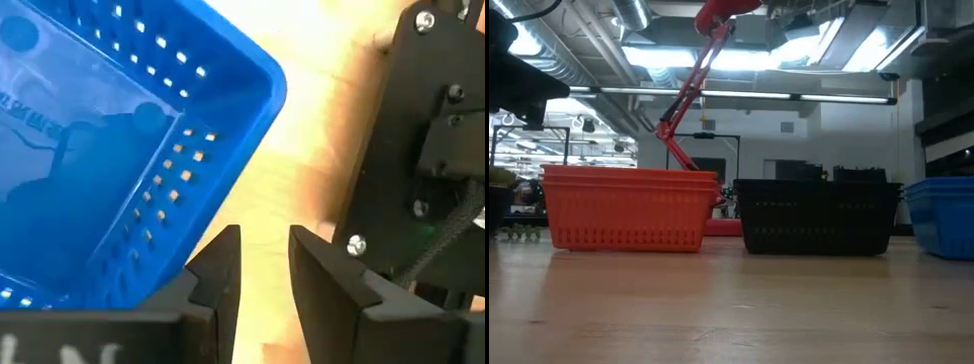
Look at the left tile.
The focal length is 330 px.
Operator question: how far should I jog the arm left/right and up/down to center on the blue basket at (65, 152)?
Left: 8.0 cm, up: 2.1 cm.
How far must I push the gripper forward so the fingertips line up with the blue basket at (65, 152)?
~3.1 cm.
